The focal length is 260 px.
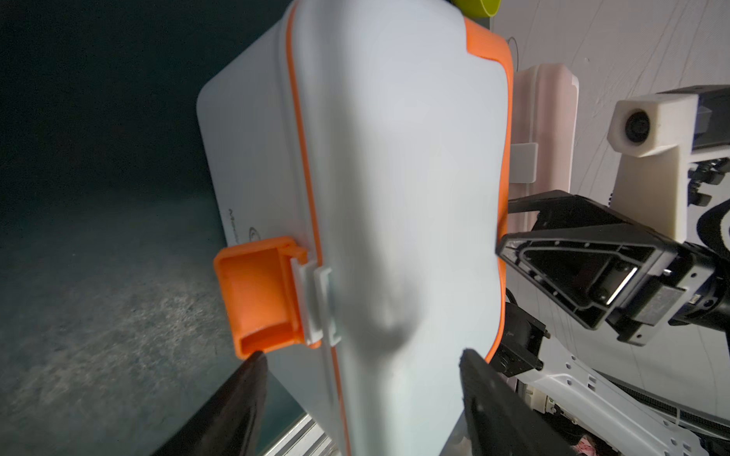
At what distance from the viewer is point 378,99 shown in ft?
0.27

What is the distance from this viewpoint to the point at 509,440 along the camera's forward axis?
0.224 ft

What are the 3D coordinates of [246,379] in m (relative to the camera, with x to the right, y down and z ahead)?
(-0.036, 0.043, 0.081)

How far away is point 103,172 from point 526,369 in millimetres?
454

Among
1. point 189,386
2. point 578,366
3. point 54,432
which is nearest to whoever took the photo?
point 54,432

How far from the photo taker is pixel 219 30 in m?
0.17

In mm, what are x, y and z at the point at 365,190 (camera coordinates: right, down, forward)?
(0, -12, 88)

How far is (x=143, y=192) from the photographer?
15.6 centimetres

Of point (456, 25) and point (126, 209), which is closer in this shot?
point (456, 25)

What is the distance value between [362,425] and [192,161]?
177mm

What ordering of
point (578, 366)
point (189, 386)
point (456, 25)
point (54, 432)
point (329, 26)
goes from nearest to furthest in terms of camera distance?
point (329, 26) < point (456, 25) < point (54, 432) < point (189, 386) < point (578, 366)

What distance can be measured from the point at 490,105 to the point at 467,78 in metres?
0.03

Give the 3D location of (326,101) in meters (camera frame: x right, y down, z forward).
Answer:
(-0.012, -0.037, 0.080)

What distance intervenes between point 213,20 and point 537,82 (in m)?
0.33

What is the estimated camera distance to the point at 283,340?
112mm

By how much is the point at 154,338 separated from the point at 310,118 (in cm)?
17.7

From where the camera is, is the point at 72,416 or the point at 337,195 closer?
the point at 337,195

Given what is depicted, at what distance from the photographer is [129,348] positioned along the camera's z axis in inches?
6.32

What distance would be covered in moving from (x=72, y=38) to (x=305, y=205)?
0.498 ft

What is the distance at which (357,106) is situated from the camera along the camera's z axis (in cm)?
8.0

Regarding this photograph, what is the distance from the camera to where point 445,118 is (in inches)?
4.18

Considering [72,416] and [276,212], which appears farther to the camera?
[72,416]

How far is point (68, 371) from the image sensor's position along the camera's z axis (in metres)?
0.14
